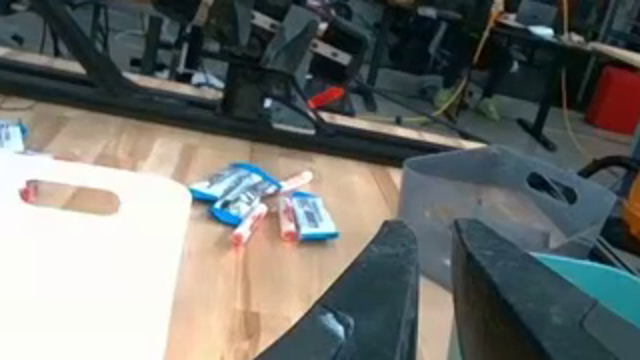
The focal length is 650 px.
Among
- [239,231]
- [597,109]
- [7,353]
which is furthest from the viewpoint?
[597,109]

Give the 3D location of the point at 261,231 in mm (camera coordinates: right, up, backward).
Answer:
(-48, -42, -554)

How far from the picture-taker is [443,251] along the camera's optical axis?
1.712ft

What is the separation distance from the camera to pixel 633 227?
9.595ft

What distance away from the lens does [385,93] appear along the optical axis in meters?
4.43

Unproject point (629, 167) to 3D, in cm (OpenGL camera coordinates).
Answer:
(161.6, 6.6, -326.0)

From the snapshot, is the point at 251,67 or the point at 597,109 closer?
the point at 251,67

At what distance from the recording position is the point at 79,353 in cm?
35.6

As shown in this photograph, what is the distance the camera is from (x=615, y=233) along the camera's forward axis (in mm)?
2965

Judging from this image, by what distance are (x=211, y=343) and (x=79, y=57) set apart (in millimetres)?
426

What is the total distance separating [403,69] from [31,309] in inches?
165.15

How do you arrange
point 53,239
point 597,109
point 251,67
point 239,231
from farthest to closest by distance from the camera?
point 597,109 > point 251,67 > point 239,231 > point 53,239

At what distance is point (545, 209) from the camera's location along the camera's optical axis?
0.64 meters

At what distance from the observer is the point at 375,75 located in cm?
440.0

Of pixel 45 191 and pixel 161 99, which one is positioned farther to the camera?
pixel 161 99

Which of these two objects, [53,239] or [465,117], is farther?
[465,117]

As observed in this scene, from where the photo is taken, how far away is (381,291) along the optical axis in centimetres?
7.9

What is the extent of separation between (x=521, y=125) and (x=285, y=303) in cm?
433.8

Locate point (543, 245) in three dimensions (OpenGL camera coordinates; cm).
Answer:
(17.3, -5.0, -49.4)

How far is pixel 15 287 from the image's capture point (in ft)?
1.32

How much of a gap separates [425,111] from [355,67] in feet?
12.25

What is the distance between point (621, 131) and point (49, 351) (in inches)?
201.36

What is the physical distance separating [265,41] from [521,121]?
167.63 inches
